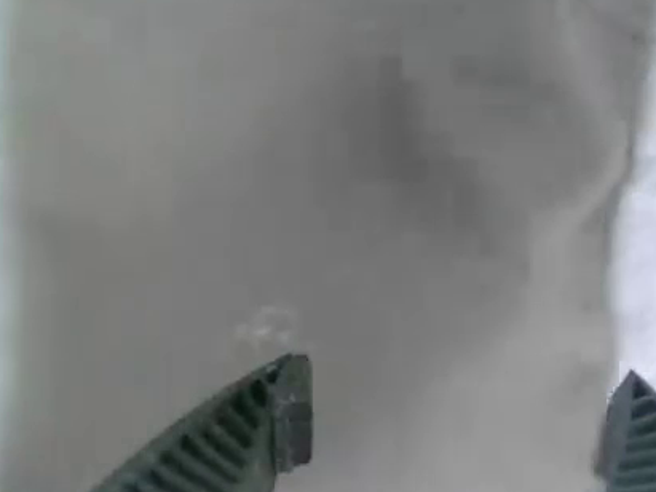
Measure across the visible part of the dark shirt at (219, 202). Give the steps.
Real size ≈ 16.3 cm
Edge pixels: (4, 202), (619, 204)
Apparent size = √((619 - 4)² + (204 - 202)²) = 615 px
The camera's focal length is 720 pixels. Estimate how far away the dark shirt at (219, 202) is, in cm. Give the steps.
Distance from the camera = focal length · real size / apparent size = 720 · 16.3 / 615 = 19.1 cm
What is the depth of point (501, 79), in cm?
19.3
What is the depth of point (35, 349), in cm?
18.1
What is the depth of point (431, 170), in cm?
19.3
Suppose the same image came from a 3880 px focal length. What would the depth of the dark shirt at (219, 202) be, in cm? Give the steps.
Distance from the camera = focal length · real size / apparent size = 3880 · 16.3 / 615 = 102.8 cm
